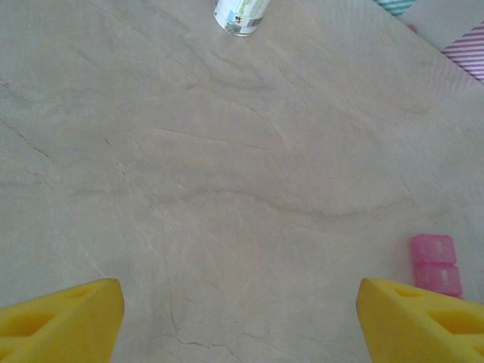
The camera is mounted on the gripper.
(1) In terms of the image's left and right, which way does the pill box @ (435, 268) go to reach the white bottle?
Solution: left
(2) Does forward motion of 33 centimetres put the gripper's fingertips on the near side of the point level with the pill box @ (435, 268)? (yes/no)
Solution: no
(3) which way does the pill box @ (435, 268) move in the image to get to the white bottle, up or down?
Solution: up
